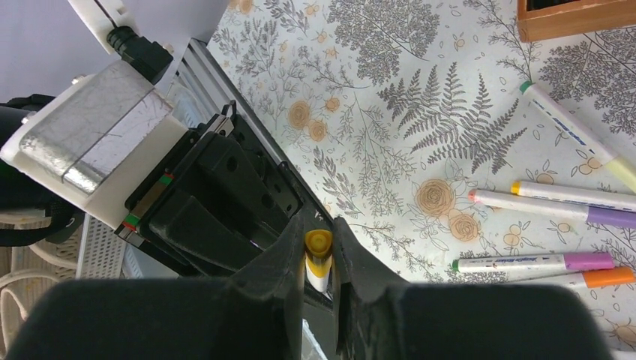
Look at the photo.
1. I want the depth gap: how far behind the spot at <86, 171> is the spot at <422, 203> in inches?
10
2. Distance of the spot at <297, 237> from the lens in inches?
4
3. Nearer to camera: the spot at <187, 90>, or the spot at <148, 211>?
spot at <148, 211>
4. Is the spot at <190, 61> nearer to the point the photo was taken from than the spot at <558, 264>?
no
